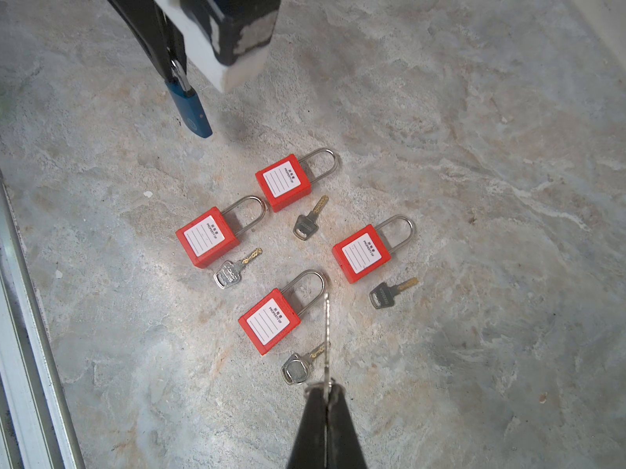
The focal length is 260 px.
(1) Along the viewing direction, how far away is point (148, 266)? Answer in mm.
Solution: About 270 mm.
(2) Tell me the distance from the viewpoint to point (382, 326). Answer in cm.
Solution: Close to 25.9 cm.
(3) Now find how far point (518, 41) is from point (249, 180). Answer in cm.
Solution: I get 38.2 cm.
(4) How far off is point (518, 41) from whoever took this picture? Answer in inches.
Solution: About 13.8 in from the camera.
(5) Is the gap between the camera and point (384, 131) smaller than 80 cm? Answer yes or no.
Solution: Yes
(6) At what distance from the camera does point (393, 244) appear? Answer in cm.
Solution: The camera is 28.0 cm from point (393, 244).
